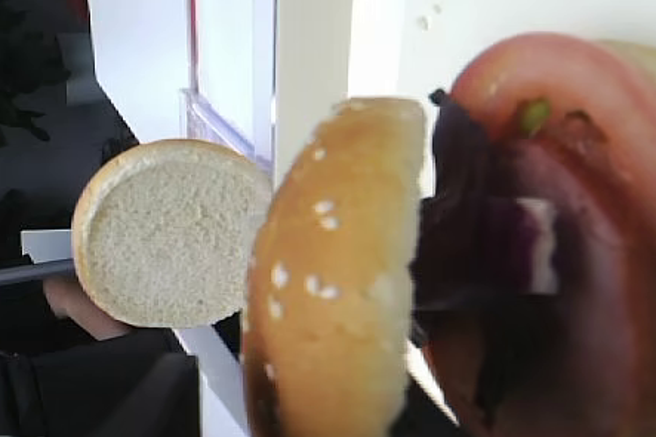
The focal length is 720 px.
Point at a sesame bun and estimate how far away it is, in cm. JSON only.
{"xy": [328, 311], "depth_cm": 8.8}
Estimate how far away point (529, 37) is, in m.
0.134
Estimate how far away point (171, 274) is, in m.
0.314
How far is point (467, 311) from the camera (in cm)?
14.5
